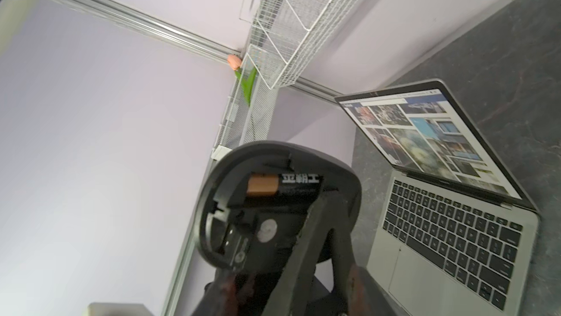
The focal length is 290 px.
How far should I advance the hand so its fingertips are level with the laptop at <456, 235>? 10.5 inches
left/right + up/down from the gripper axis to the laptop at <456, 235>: 9.9 inches to the right, 10.1 inches down
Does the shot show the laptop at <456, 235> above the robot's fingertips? yes
